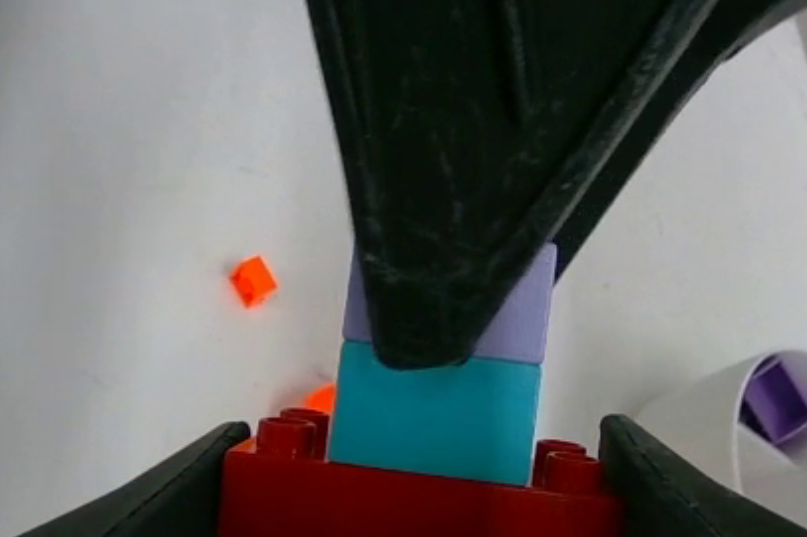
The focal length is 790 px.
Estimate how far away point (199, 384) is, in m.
0.305
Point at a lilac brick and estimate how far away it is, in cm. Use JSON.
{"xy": [515, 337], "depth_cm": 12.4}
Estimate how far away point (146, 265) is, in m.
0.309
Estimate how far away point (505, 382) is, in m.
0.124
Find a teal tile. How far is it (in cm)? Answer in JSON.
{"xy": [462, 420], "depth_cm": 12.3}
